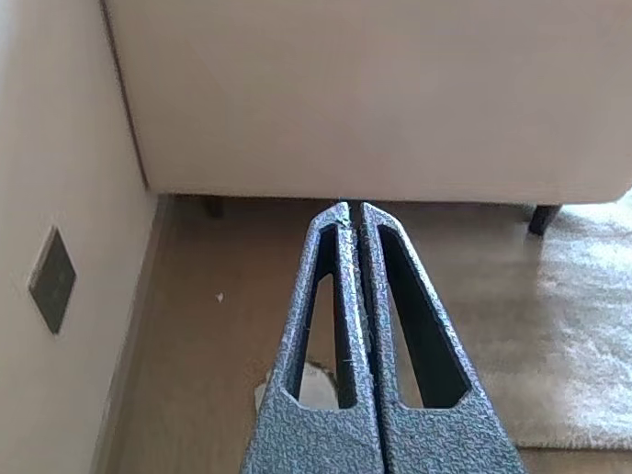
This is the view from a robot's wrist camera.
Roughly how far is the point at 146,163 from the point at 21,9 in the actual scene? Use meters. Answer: About 0.436 meters.
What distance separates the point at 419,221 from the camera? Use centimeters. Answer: About 122.1 centimeters.
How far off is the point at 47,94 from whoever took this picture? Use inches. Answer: About 24.5 inches.
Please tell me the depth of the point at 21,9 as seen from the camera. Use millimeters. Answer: About 560 millimeters.
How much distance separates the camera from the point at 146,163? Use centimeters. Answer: About 98.6 centimeters.
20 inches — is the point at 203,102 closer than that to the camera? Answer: No.
